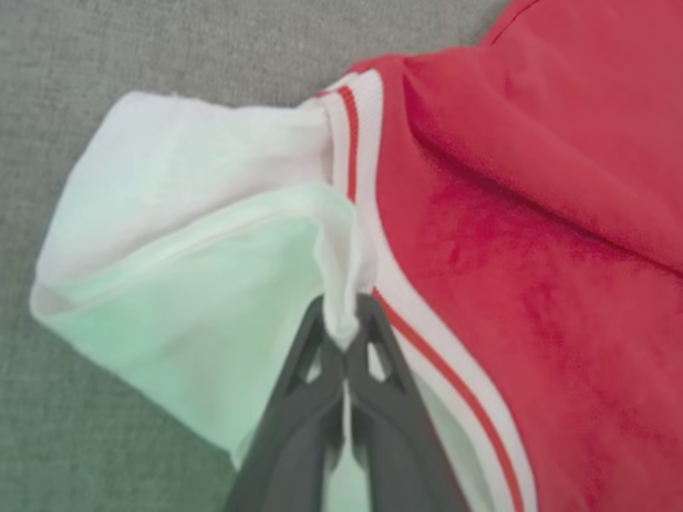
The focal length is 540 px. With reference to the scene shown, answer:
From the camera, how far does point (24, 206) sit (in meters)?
0.112

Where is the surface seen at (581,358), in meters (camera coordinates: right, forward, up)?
(0.067, 0.150, -0.029)

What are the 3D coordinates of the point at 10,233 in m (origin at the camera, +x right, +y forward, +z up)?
(-0.068, 0.110, 0.005)

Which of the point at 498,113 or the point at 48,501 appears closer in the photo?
the point at 48,501

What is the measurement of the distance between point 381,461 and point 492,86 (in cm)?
11.7

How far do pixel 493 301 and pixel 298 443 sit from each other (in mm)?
93

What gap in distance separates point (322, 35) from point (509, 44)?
0.197 feet

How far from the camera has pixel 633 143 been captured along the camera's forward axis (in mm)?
174

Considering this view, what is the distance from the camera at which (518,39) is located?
16.6 centimetres

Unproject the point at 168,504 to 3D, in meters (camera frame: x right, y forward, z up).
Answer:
(-0.035, 0.114, -0.051)

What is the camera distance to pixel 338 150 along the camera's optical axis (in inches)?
4.81

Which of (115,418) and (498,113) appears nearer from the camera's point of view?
(115,418)

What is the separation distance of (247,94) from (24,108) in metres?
0.050

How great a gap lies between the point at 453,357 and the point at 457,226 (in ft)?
0.138

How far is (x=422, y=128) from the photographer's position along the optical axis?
145 mm

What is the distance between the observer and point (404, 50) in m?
0.153

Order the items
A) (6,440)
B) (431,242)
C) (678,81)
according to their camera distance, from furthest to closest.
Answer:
(678,81), (431,242), (6,440)

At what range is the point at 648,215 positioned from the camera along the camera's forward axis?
0.536ft

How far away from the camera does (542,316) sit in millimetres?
151

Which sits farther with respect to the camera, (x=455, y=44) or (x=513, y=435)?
(x=455, y=44)

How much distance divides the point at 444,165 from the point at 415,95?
0.070 ft

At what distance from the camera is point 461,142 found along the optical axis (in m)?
0.145

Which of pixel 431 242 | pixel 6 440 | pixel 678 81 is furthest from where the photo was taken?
pixel 678 81
